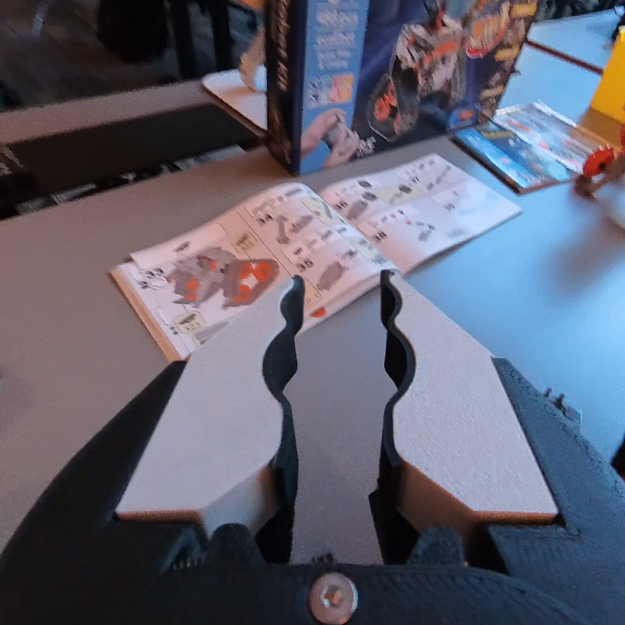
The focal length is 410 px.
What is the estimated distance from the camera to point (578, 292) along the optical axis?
33.5 cm

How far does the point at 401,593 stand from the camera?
0.049 m

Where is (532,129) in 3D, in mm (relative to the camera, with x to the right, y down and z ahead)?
(303, -250, 534)

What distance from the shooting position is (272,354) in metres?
0.099

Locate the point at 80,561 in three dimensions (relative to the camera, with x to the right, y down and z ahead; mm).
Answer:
(-32, 35, 60)

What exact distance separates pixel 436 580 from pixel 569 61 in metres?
1.016

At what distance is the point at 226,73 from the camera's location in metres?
0.551

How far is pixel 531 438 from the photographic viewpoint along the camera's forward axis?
0.072 meters

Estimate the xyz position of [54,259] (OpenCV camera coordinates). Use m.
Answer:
(-0.187, -0.039, 0.316)

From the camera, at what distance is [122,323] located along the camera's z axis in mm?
283

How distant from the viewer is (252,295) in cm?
30.1

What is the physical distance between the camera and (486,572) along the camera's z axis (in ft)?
0.165

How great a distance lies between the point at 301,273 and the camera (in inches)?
12.03
